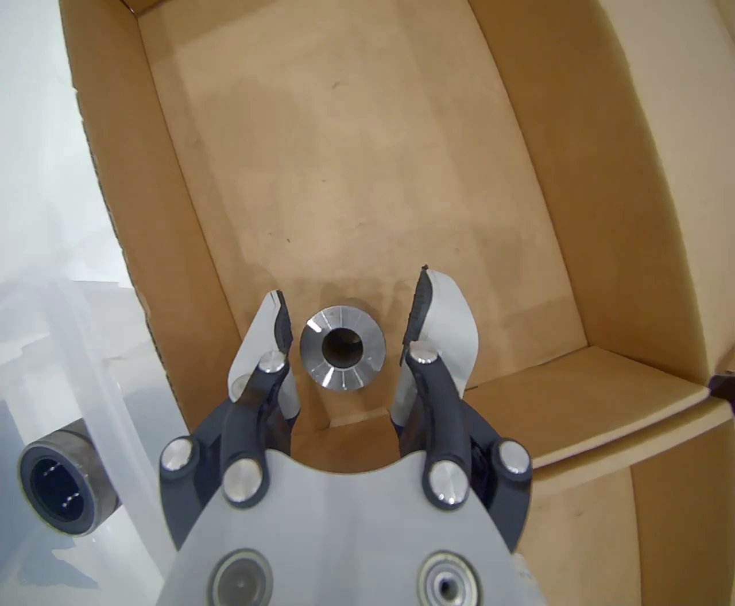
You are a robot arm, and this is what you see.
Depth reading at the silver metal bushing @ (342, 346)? ~0.116 meters.
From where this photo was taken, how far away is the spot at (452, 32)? ~0.155 meters.
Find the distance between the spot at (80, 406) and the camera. ~0.078 meters.
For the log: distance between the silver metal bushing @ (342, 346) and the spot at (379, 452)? ~0.062 meters.
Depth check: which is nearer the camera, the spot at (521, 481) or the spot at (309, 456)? The spot at (521, 481).
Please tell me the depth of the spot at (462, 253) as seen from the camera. ~0.161 meters.
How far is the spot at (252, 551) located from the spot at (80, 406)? ~0.074 meters.
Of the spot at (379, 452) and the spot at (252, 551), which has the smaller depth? The spot at (252, 551).
